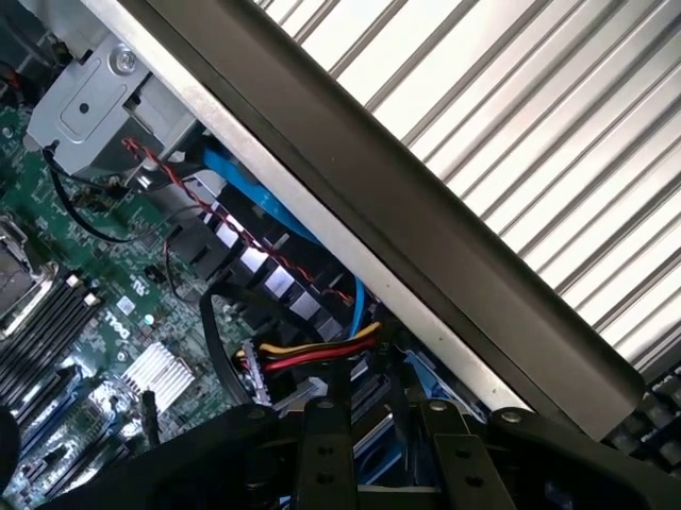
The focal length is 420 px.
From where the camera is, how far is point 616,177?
12.26 inches

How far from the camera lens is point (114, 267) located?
34.0cm

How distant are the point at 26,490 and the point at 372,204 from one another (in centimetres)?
41.8

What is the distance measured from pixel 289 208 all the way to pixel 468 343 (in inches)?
3.36

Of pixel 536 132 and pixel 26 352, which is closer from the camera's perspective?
pixel 536 132

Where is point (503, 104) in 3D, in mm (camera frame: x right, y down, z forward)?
(125, -118, 317)

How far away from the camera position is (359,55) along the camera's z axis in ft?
1.07

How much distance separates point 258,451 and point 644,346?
334 millimetres

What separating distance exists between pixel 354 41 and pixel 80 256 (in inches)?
11.12

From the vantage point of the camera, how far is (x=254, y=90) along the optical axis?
0.16 metres

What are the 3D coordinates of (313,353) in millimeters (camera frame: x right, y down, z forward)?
(-9, 32, 144)

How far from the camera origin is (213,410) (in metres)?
0.34

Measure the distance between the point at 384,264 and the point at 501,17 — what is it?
262 millimetres

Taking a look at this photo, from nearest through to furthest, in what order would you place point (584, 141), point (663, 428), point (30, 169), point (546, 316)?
1. point (546, 316)
2. point (663, 428)
3. point (584, 141)
4. point (30, 169)

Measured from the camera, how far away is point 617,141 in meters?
0.31

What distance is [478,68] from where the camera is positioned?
1.042 ft

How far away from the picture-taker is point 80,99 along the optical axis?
0.803 ft

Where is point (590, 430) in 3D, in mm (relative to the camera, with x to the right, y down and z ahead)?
(92, 63, 153)

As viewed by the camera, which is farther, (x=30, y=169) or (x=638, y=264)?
(x=30, y=169)

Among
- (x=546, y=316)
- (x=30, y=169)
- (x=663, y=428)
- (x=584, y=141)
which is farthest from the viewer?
(x=30, y=169)

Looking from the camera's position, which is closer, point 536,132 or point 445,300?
point 445,300

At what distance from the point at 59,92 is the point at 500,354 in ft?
0.92

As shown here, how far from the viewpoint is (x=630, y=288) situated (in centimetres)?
31.4
